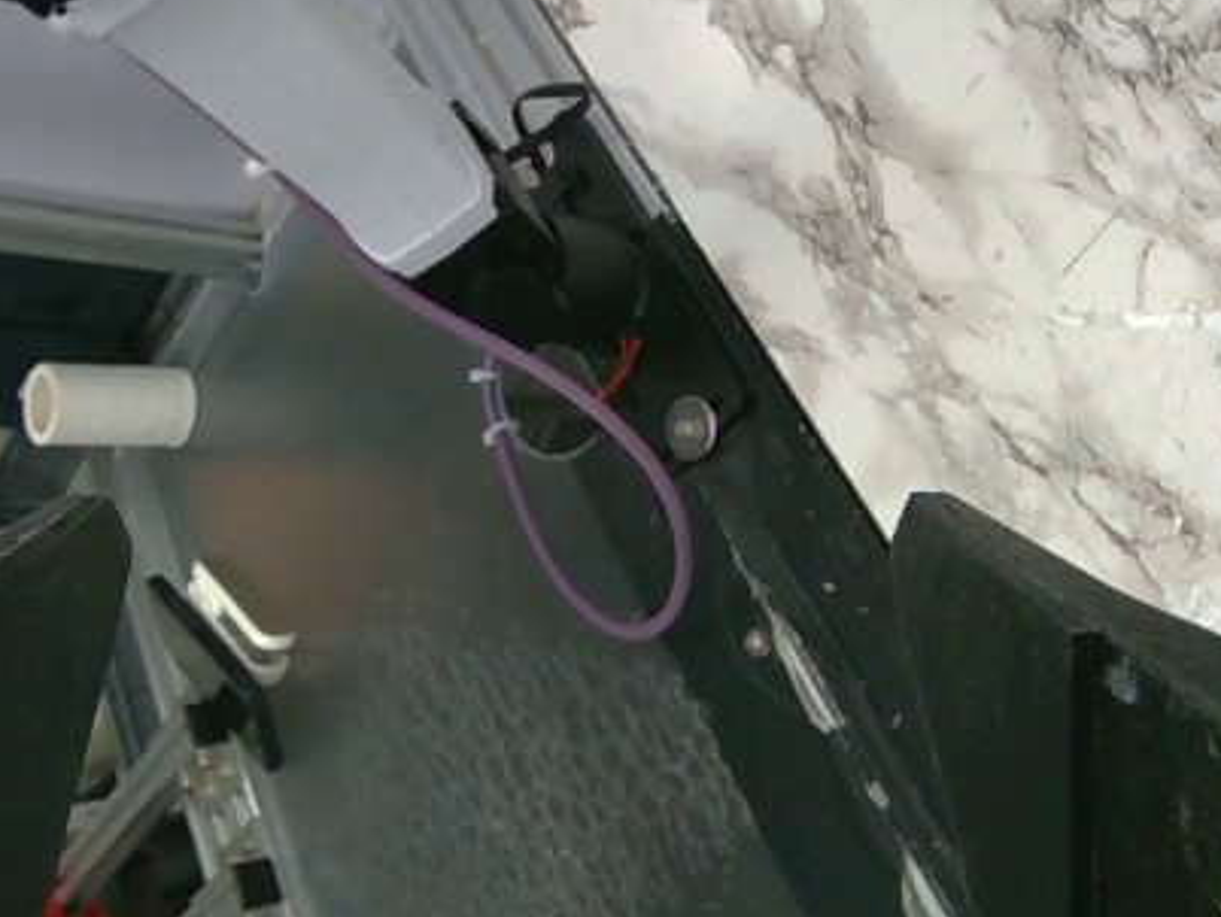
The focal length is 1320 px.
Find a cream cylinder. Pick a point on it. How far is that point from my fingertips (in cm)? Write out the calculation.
Where the fingertips would meet: at (502, 511), depth ≈ 14.9 cm
Cream cylinder: at (92, 402), depth ≈ 92.3 cm
Forward = object depth - fingertip depth = 92.3 - 14.9 = 77.4 cm
Right of the fingertips ≈ -32.3 cm
Down from the fingertips ≈ 1.9 cm
Distance = √(forward² + right² + down²) = √(77.4² + (-32.3)² + 1.9²) = 83.9 cm
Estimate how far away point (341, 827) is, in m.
0.802
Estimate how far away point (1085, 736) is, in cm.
9.8
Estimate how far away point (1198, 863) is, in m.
0.082
